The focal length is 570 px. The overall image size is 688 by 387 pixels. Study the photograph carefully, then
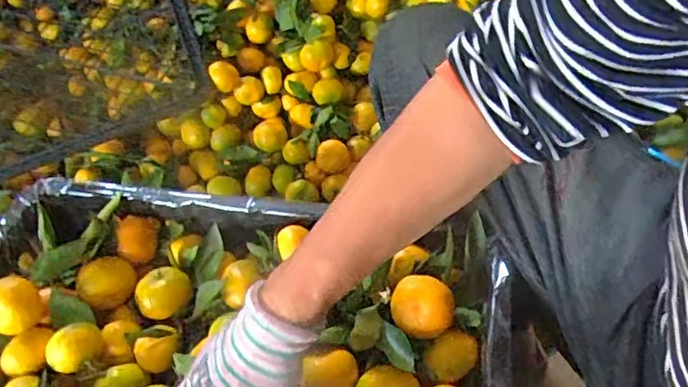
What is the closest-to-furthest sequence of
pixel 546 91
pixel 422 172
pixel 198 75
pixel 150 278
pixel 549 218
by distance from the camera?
pixel 546 91 < pixel 422 172 < pixel 549 218 < pixel 150 278 < pixel 198 75

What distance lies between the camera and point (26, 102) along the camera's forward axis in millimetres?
979

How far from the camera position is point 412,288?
47.4 cm

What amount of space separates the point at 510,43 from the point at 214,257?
0.338 m

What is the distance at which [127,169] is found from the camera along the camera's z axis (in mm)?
924

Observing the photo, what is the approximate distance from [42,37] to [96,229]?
0.611 m

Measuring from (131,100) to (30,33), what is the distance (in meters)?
0.251

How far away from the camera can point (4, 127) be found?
971 millimetres

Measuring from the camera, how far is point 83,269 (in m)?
0.546

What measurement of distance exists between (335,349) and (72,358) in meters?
0.230

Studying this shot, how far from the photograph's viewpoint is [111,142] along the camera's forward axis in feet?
2.995

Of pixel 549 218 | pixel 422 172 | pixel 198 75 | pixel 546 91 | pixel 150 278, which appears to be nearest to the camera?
pixel 546 91

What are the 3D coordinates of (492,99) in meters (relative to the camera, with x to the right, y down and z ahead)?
(0.086, -0.055, 0.329)

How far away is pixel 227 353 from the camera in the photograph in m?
0.360

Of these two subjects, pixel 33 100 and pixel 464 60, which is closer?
pixel 464 60

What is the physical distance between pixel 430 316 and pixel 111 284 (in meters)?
0.309

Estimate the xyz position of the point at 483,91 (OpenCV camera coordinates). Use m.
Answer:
(0.081, -0.059, 0.331)

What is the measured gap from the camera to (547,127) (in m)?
0.330

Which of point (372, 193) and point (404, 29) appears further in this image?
point (404, 29)

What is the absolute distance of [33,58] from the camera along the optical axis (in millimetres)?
938

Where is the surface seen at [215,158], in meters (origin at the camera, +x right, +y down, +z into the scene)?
(-0.215, -0.058, 0.950)

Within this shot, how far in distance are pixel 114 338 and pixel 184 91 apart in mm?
491

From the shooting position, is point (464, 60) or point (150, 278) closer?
point (464, 60)
